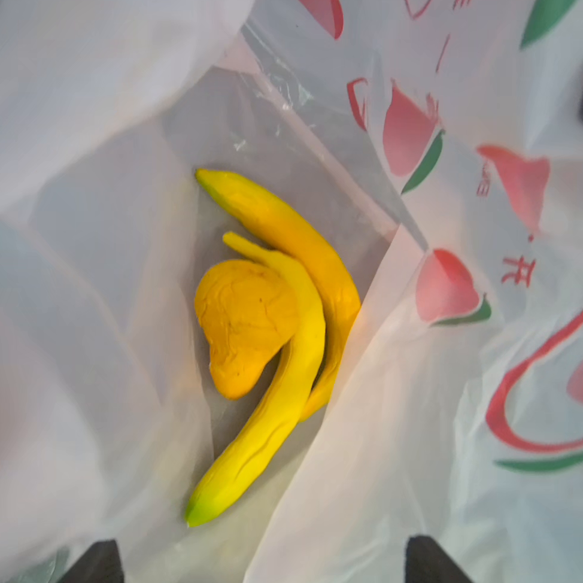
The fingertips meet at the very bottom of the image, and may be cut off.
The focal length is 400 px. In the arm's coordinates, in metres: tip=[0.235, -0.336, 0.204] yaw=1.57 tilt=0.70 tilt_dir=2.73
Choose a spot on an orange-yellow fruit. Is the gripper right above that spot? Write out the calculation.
Orange-yellow fruit: pixel (245, 317)
Where the gripper would land: (161, 464)
Gap right in the image: about 0.042 m
Gap up in the image: about 0.085 m
Image right, in the arm's axes = (cos(yaw), sin(yaw)) = (cos(1.57), sin(1.57)) = (0.001, 1.000)
Image up, in the arm's axes = (-sin(yaw), cos(yaw)) = (-1.000, 0.001)
Move = gap right * image right + gap up * image up = 0.042 * (0.001, 1.000) + 0.085 * (-1.000, 0.001) = (-0.085, 0.042) m
Target = tip + move = (0.235, -0.336) + (-0.085, 0.042) = (0.150, -0.294) m
Distance to move = sqrt((-0.085)^2 + 0.042^2) = 0.095 m
Lined up (within 0.02 m)? 0.095 >= 0.02, so no
